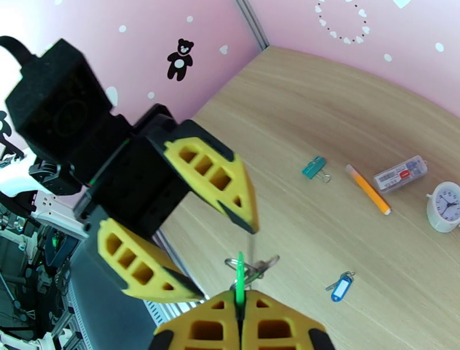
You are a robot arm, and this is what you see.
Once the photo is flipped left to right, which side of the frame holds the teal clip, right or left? Left
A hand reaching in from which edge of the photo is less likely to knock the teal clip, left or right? Left
